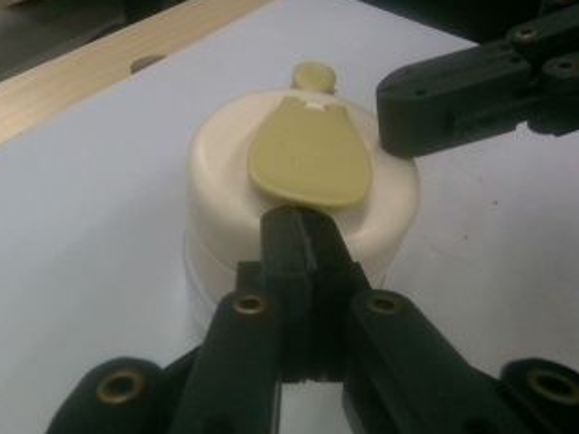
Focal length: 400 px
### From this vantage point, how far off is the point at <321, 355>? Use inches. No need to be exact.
About 3 inches.

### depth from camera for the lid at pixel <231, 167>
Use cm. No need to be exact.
11 centimeters.

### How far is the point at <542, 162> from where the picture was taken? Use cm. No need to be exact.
Roughly 34 centimeters from the viewpoint.

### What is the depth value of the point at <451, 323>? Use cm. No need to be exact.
About 23 centimeters from the camera.

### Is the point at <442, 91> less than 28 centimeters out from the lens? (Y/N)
Y.

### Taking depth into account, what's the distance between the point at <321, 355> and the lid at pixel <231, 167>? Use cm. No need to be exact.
My estimate is 6 centimeters.

